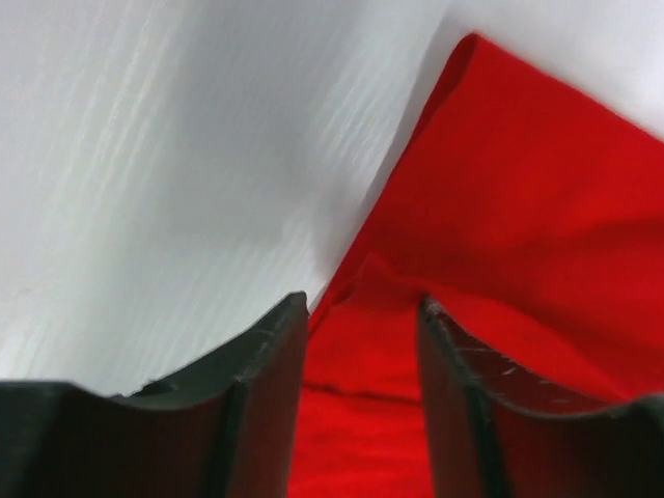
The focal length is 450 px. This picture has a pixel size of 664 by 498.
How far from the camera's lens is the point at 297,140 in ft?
0.510

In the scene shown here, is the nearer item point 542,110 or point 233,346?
point 233,346

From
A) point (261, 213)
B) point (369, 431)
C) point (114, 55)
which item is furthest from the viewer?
point (369, 431)

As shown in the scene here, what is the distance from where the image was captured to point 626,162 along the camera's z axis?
0.168 meters

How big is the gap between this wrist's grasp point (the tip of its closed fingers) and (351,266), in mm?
31

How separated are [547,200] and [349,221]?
0.079m

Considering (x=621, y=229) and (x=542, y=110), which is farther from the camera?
(x=621, y=229)

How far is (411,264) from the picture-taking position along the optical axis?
0.586ft

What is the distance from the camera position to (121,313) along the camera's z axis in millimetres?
176

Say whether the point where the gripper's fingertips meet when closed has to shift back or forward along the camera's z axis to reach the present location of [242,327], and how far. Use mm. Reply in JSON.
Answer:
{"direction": "forward", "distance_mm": 35}

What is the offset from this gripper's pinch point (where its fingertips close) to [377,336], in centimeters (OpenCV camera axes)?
(1.1, 1.8, 4.2)

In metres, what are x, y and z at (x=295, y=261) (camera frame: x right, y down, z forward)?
(-0.014, 0.005, 0.175)

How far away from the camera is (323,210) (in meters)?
0.167

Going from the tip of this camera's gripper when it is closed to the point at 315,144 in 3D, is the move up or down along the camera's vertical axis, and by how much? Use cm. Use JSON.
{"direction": "up", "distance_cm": 5.6}

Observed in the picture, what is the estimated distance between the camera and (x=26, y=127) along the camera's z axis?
0.146 meters

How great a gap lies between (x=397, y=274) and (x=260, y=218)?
58 millimetres

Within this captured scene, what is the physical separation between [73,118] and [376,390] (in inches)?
6.21

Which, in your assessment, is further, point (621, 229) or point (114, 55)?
point (621, 229)

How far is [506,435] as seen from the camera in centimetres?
5.7

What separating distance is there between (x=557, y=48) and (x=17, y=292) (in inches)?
8.36

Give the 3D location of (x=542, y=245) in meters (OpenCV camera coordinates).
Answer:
(0.086, -0.002, 0.179)

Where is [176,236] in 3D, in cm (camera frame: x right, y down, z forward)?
(-5.6, -0.5, 16.6)

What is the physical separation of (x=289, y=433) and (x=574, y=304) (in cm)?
13.9

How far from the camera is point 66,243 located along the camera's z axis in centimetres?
16.3

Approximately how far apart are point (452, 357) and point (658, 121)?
14.5cm

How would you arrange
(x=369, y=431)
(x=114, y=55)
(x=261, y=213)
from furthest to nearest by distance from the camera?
(x=369, y=431) → (x=261, y=213) → (x=114, y=55)

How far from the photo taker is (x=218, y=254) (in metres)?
0.170
